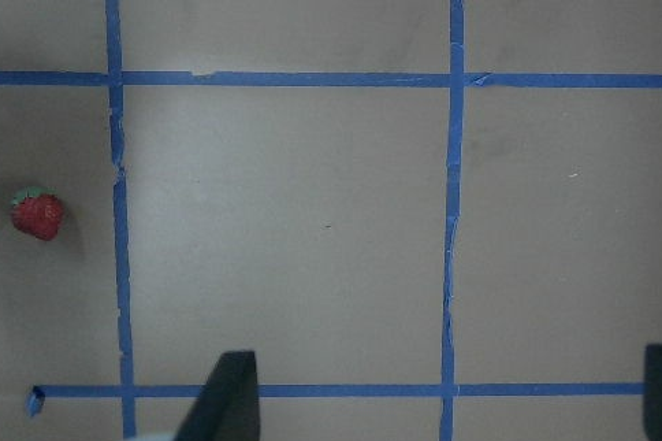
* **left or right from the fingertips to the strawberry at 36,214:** Left.
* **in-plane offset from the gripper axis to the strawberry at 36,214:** Left 261 mm, then down 25 mm.
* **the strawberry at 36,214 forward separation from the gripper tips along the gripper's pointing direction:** 266 mm.
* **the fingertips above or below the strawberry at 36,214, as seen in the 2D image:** Below.
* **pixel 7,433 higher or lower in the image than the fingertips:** Lower.
